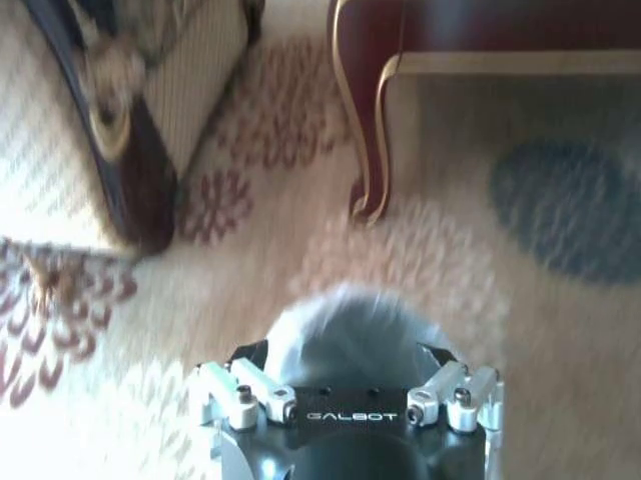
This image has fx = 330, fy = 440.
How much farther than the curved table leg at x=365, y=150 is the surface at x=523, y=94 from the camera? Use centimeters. Close to 30.3 centimetres.
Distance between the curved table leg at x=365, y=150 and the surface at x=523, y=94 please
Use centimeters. That's roughly 63.3 centimetres.
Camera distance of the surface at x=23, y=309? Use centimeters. Looks like 76.9 centimetres.
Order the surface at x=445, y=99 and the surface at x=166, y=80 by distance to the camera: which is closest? The surface at x=166, y=80, it seems.
